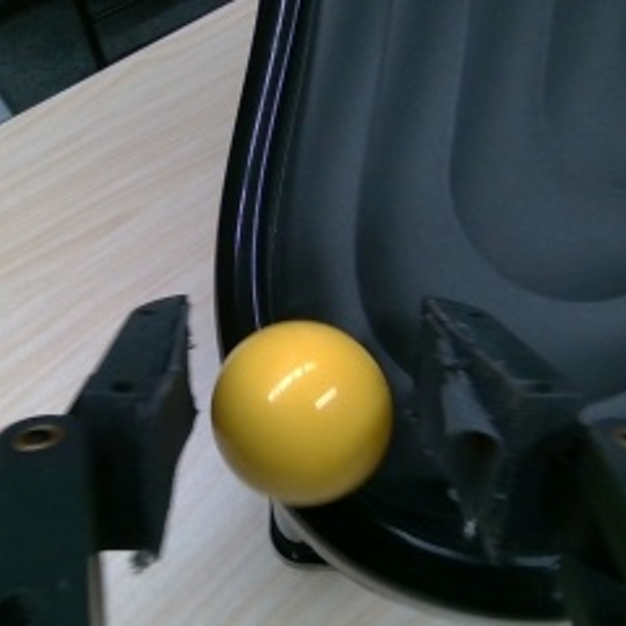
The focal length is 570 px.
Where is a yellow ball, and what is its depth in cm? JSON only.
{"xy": [301, 402], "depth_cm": 8.9}
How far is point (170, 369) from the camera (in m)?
0.081
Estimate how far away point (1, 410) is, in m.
0.251
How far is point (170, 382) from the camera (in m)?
0.079
